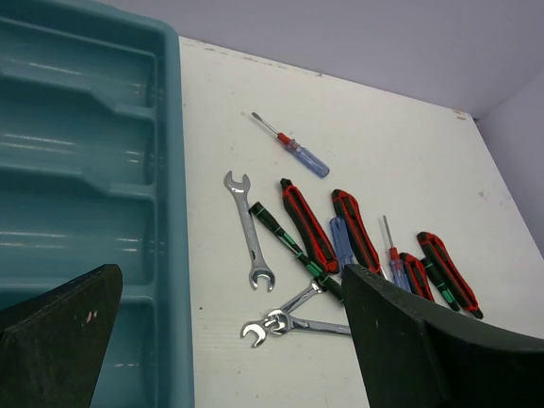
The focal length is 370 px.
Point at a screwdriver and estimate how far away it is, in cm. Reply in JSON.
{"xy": [302, 153], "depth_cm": 59.7}
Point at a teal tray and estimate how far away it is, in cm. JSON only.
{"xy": [63, 183], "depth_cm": 37.0}
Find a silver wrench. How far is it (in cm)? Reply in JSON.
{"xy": [239, 188], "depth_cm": 52.6}
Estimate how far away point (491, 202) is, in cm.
75.9
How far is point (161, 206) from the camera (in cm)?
39.1
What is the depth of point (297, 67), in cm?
72.3
